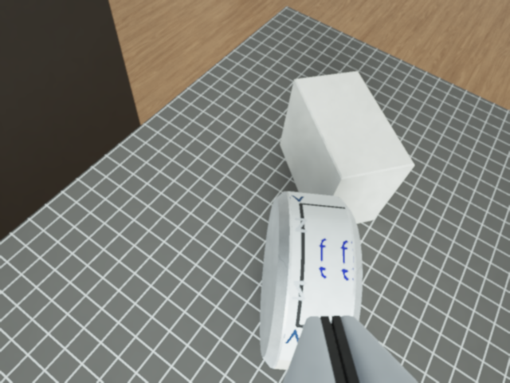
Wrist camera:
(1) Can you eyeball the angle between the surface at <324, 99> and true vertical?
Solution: Approximately 90°
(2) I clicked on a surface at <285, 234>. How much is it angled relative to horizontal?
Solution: Approximately 45°
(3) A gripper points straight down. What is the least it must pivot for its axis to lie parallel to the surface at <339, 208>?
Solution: Approximately 61°
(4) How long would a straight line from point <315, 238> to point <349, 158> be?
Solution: Approximately 0.068 m
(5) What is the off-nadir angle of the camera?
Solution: Approximately 33°
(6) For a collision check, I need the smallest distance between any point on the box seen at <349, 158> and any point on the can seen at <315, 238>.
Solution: Approximately 0.006 m
